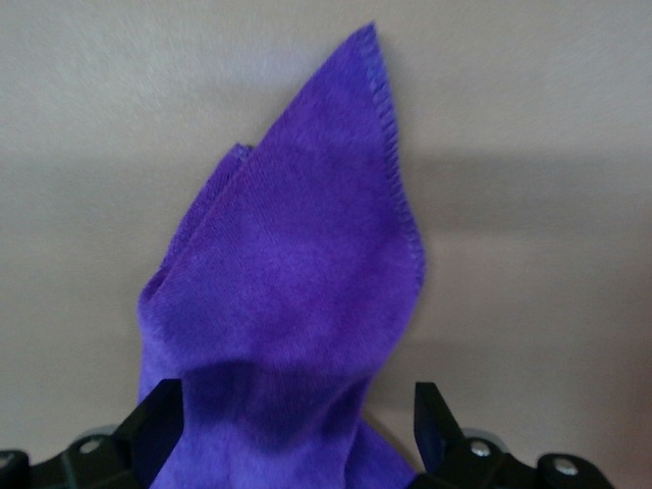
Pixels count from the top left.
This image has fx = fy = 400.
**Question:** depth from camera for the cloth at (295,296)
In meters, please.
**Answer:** 0.152 meters.

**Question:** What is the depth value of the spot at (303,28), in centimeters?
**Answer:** I'd estimate 13.8 centimeters.

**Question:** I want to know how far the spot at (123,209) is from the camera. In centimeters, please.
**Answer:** 15.9 centimeters from the camera.

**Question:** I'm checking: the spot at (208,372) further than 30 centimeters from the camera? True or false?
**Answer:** false

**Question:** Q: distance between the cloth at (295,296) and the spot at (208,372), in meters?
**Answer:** Around 0.046 meters, point to point.

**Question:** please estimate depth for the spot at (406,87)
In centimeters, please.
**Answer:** It's roughly 14.2 centimeters from the lens.

